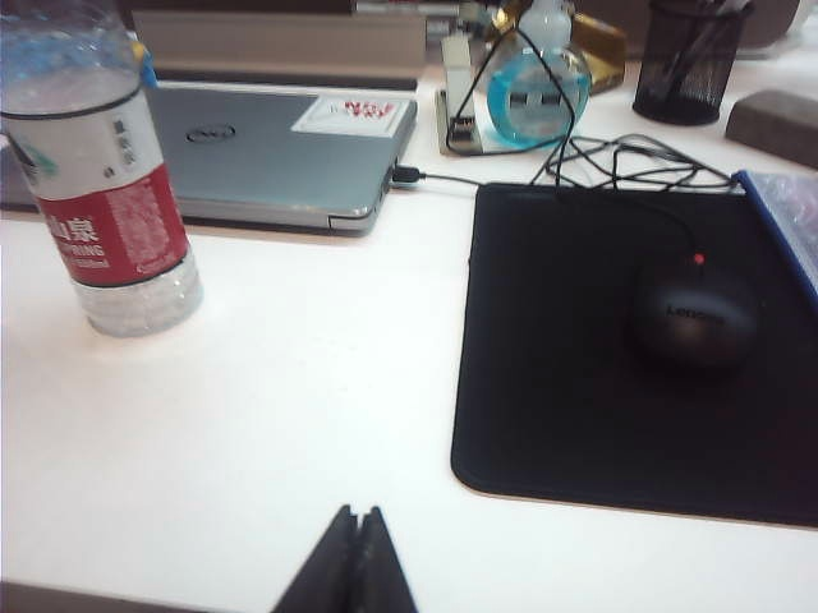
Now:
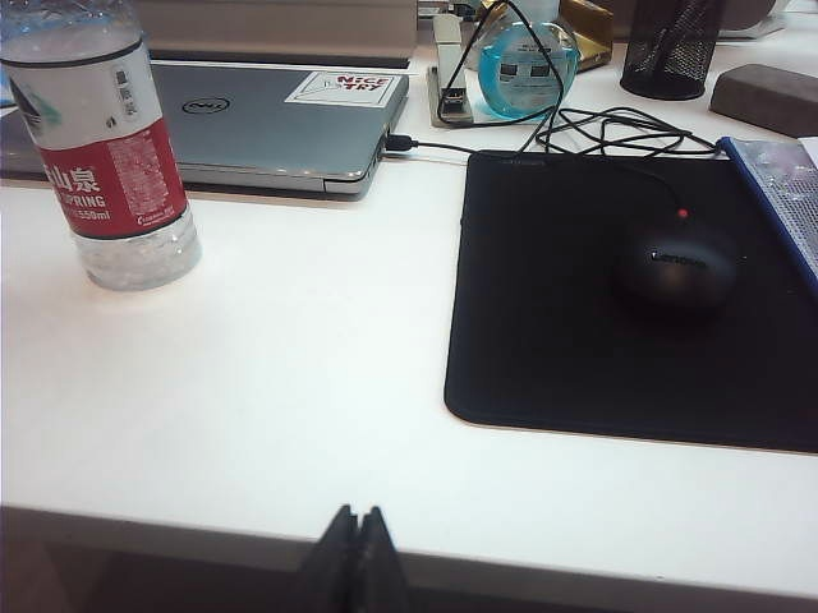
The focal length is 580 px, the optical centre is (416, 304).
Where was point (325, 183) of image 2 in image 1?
[330, 219]
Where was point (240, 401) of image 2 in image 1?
[239, 464]
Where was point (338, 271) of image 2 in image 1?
[342, 316]
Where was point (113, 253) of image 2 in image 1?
[112, 300]
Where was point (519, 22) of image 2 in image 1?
[530, 50]
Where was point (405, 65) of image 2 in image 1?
[414, 87]
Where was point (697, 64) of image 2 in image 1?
[711, 89]
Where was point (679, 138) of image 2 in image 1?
[693, 170]
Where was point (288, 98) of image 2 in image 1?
[294, 127]
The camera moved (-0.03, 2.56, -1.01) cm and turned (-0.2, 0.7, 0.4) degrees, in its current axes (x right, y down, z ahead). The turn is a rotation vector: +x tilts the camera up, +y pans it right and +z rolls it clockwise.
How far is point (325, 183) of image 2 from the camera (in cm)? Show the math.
Same point in image 1: (330, 219)
Lens distortion: small
Corrected for the turn = (330, 219) rotated by (0.2, -0.7, -0.4) degrees = (322, 217)
Disparity in y = 217 - 183 = 34 px
Pixels from centre = 217 - 304 = -87 px
Depth = (focal length · move down - pixels from centre · move ahead) / disparity = (580 · 2.56 - (-87) · (-1.01)) / 34 = (1484.8 - 87.87) / 34 = 1396.93 / 34 = 41.1 cm
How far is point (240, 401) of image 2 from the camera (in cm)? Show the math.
Same point in image 1: (239, 464)
Lens distortion: small
Corrected for the turn = (239, 464) rotated by (0.2, -0.7, -0.4) degrees = (233, 464)
Disparity in y = 464 - 401 = 63 px
Pixels from centre = 464 - 304 = 160 px
Depth = (focal length · move down - pixels from centre · move ahead) / disparity = (580 · 2.56 - 160 · (-1.01)) / 63 = (1484.8 - (-161.6)) / 63 = 1646.4 / 63 = 26.1 cm
